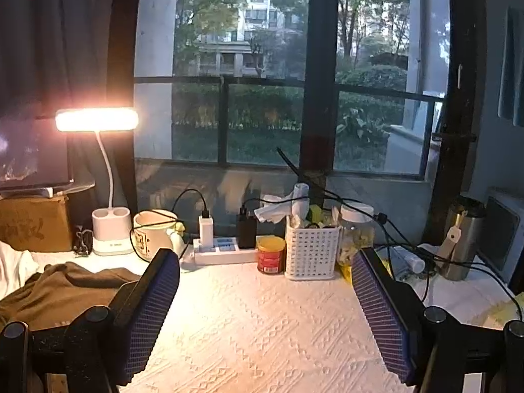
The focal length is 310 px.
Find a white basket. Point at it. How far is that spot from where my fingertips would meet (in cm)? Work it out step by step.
Where the fingertips would meet: at (267, 255), depth ≈ 12.9 cm
White basket: at (309, 248), depth ≈ 56.1 cm
Forward = object depth - fingertip depth = 56.1 - 12.9 = 43.2 cm
Right of the fingertips ≈ 8.1 cm
Down from the fingertips ≈ 11.0 cm
Straight-line distance = √(forward² + right² + down²) = √(43.2² + 8.1² + 11.0²) = 45.3 cm
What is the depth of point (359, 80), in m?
0.658
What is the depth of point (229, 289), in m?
0.541
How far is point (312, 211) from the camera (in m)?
0.607
